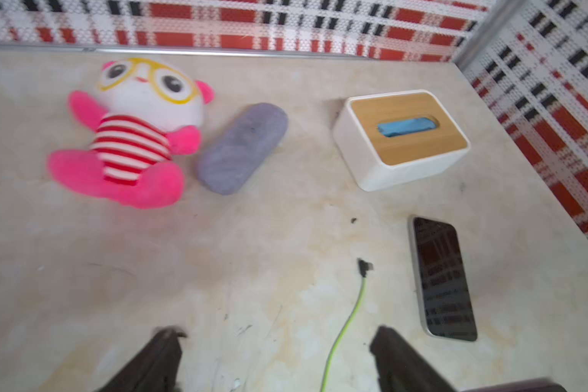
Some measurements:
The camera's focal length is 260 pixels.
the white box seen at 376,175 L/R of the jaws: right
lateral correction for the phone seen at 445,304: right
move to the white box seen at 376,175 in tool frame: 0.140 m right, 0.047 m down, 0.268 m forward
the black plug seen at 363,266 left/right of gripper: right
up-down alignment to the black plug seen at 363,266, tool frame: 0.134 m down
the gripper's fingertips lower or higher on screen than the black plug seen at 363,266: lower
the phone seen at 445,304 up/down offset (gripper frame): 0.170 m down
